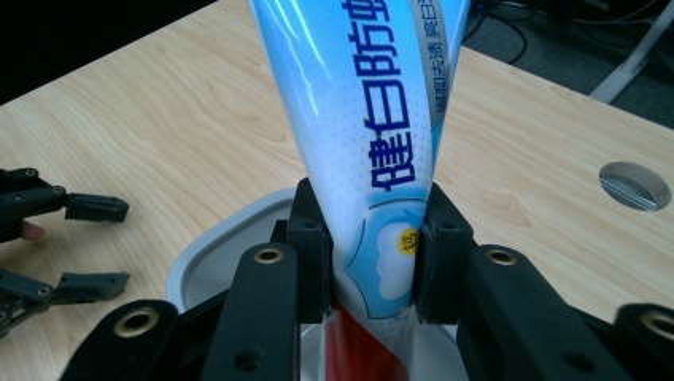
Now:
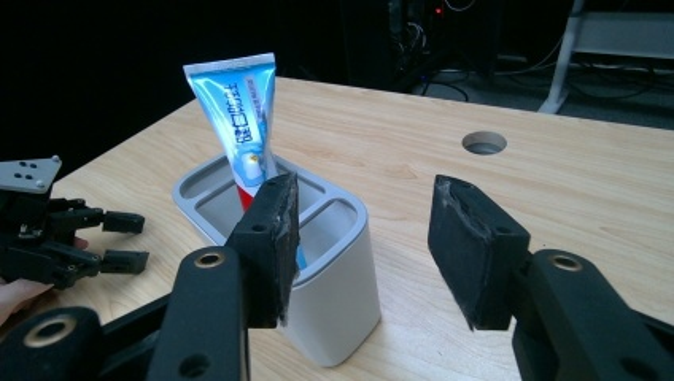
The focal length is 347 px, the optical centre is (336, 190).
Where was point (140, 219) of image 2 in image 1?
[122, 208]
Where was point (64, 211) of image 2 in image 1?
[2, 195]
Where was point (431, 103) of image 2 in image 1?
[552, 93]
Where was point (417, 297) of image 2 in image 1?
out of view
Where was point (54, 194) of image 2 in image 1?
[9, 120]
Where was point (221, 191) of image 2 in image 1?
hidden
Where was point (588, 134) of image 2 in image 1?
out of view
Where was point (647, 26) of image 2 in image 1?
out of view
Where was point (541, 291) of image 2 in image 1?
on the gripper
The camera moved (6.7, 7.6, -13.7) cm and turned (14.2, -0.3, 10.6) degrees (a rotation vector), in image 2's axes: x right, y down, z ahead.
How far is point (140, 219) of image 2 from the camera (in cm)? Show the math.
In image 1: (122, 208)
Lens distortion: small
With the camera's turn undone = (122, 208) rotated by (-14.2, 0.3, -10.6) degrees = (127, 339)
Disparity in y = 339 - 219 = 120 px
Pixels from centre = 339 - 190 = 149 px
Depth = (focal length · move down - pixels from centre · move ahead) / disparity = (347 · 7.6 - 149 · (-13.7)) / 120 = (2637.2 - (-2041.3)) / 120 = 4678.5 / 120 = 39.0 cm
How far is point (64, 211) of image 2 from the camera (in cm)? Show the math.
In image 1: (2, 195)
Lens distortion: small
With the camera's turn undone = (2, 195) rotated by (-14.2, 0.3, -10.6) degrees = (1, 348)
Disparity in y = 348 - 211 = 137 px
Pixels from centre = 348 - 190 = 158 px
Depth = (focal length · move down - pixels from centre · move ahead) / disparity = (347 · 7.6 - 158 · (-13.7)) / 137 = (2637.2 - (-2164.6)) / 137 = 4801.8 / 137 = 35.0 cm
